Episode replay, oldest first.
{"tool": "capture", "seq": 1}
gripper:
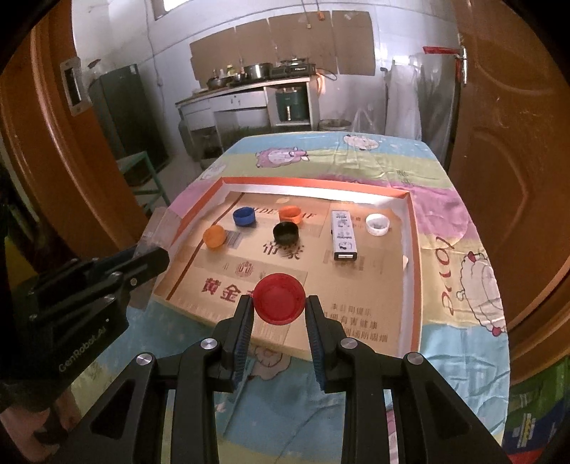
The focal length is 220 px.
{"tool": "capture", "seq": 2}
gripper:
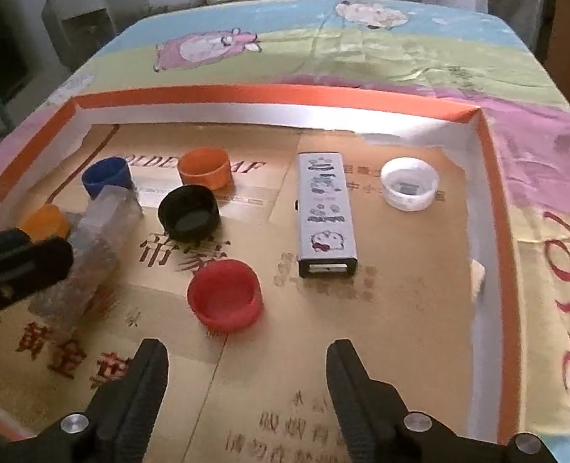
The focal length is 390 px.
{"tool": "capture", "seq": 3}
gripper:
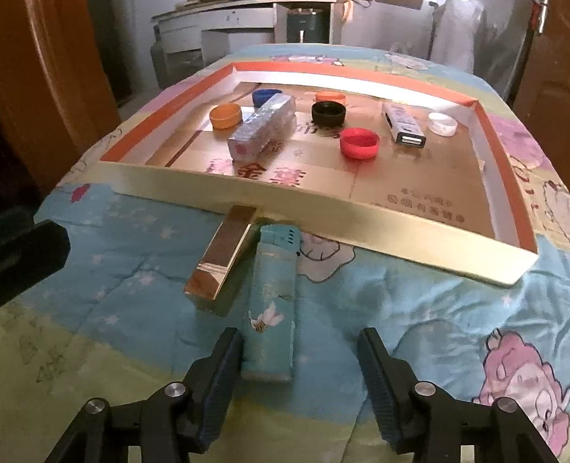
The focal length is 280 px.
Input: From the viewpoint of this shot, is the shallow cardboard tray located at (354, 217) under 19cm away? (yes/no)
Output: Yes
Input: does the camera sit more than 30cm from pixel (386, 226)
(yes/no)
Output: No
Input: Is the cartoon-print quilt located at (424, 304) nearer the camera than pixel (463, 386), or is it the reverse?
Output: Pixel (463, 386)
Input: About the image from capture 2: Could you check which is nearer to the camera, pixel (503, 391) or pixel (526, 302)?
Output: Pixel (503, 391)
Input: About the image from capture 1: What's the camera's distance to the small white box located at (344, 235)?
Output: 24.1cm
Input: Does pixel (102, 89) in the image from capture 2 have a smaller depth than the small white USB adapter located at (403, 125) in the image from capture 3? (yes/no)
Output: No
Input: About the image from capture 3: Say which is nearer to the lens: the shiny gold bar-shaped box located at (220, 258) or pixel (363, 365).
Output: Pixel (363, 365)
